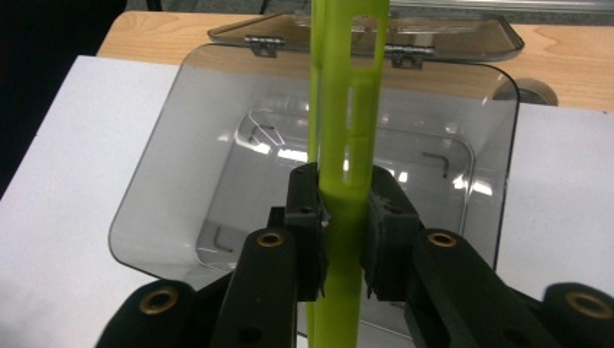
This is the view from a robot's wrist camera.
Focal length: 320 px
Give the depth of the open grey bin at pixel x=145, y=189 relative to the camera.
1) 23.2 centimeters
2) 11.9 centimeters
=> 1) 23.2 centimeters
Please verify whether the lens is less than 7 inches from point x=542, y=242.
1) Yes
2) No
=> 2) No
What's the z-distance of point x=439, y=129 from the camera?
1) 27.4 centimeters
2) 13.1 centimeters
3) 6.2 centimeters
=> 1) 27.4 centimeters
